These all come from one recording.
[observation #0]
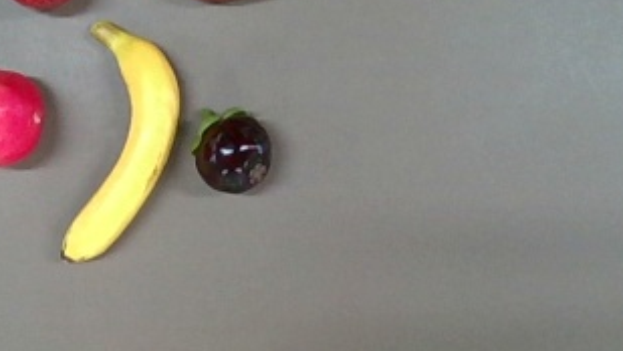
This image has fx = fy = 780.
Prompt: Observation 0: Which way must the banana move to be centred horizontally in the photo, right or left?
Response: right

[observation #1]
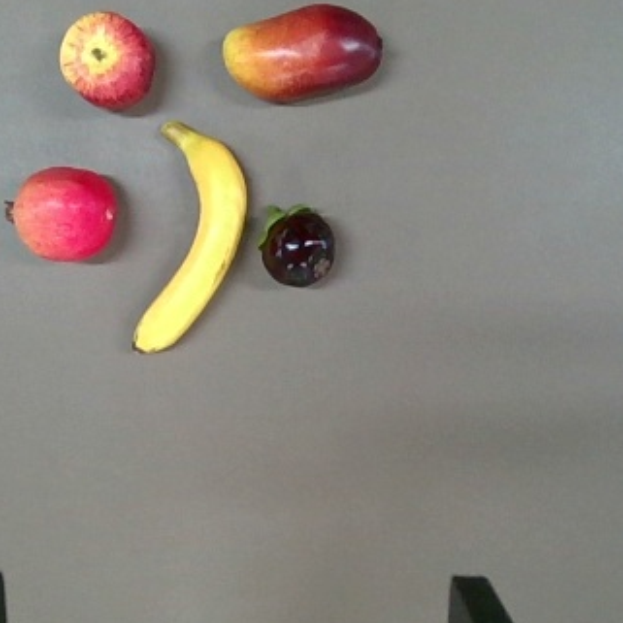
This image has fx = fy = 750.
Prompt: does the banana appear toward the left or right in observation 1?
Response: left

